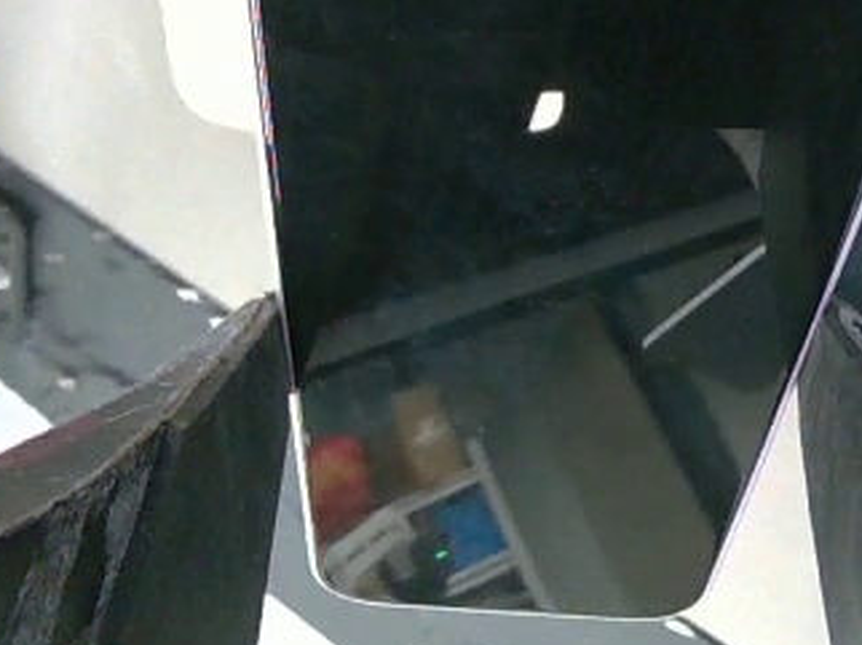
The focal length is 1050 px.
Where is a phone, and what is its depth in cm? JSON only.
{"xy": [520, 33], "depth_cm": 11.3}
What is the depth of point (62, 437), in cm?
9.1
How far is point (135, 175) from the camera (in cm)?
36.7
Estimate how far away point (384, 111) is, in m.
0.119
